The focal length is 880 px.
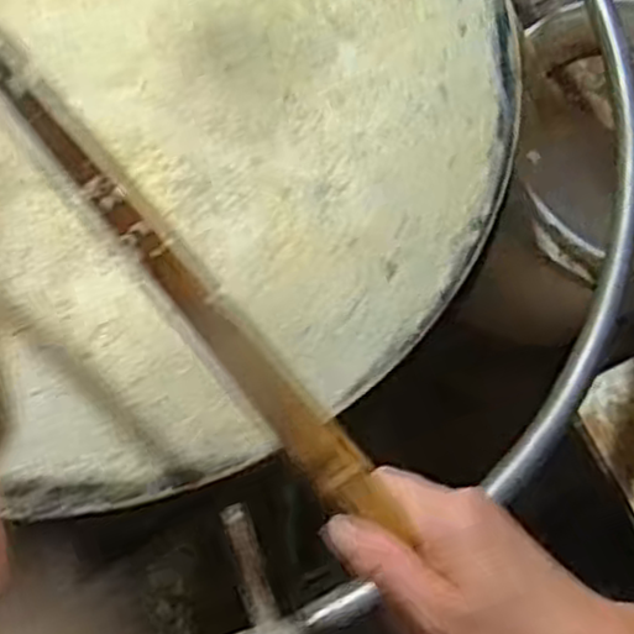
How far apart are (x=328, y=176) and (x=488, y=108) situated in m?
0.12

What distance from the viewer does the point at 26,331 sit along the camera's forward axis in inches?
20.00

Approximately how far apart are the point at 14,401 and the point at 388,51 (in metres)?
0.34

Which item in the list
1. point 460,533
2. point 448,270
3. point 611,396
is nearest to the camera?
point 460,533

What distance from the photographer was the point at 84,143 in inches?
15.31

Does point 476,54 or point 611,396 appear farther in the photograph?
point 611,396

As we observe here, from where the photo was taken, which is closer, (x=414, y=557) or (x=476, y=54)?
(x=414, y=557)

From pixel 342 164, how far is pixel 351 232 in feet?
0.16

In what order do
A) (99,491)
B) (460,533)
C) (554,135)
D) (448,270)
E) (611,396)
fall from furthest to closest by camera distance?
(554,135) > (611,396) > (448,270) > (99,491) > (460,533)

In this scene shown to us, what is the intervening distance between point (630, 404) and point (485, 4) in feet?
1.11

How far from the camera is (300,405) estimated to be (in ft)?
1.34

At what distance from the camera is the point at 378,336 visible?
54.1 cm

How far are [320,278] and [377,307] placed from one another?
0.04 meters

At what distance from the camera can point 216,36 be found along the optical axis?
584 millimetres

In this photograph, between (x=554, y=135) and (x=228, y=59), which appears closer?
(x=228, y=59)

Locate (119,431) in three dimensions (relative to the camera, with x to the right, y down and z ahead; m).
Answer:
(-0.113, 0.065, 0.505)

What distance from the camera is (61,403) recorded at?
50.2 cm

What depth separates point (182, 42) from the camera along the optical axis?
0.58 metres

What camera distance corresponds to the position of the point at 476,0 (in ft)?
2.05

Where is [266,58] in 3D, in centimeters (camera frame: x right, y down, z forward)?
(-3.4, -17.6, 58.4)

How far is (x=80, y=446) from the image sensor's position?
1.635 feet

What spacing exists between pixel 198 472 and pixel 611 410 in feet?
1.24

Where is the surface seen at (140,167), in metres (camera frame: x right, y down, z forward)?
(-0.112, -0.095, 0.544)
